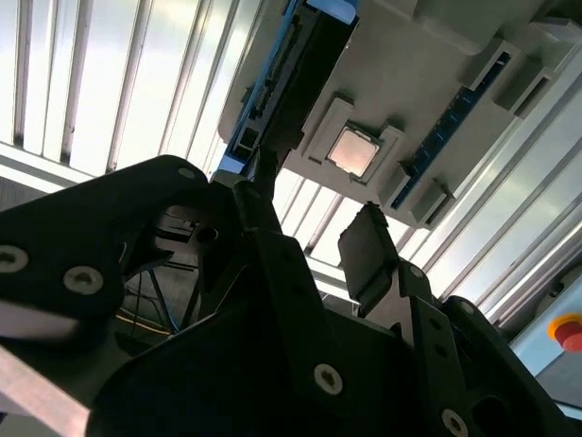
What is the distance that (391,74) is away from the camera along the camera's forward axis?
278 millimetres

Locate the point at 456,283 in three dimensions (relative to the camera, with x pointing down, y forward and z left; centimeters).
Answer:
(6.9, 40.0, -17.7)

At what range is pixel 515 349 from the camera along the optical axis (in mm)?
393

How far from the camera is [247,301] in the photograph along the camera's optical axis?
0.269ft

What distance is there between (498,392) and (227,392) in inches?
2.81

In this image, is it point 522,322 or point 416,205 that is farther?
point 522,322

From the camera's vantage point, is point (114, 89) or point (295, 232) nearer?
point (114, 89)

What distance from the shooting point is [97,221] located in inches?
2.99

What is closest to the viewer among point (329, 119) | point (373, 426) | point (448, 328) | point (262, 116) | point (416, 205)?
point (373, 426)

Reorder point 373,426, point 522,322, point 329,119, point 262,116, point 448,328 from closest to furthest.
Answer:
point 373,426 < point 448,328 < point 262,116 < point 329,119 < point 522,322

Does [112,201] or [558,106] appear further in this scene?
[558,106]

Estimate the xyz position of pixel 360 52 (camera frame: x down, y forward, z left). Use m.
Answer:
(-0.120, 0.270, -0.050)

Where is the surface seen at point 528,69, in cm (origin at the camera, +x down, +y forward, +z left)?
(-10.5, 26.2, -16.8)

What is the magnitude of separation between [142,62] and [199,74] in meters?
0.04

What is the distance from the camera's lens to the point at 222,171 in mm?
121

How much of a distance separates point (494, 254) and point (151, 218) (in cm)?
37.5

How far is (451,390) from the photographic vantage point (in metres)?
0.07

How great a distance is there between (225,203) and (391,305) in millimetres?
55

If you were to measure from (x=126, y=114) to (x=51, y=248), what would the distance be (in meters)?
0.28

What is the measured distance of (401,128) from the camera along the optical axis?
11.81 inches

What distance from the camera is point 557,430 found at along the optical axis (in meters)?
0.08

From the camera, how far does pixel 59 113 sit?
1.024 ft

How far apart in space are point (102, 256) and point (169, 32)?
0.26m
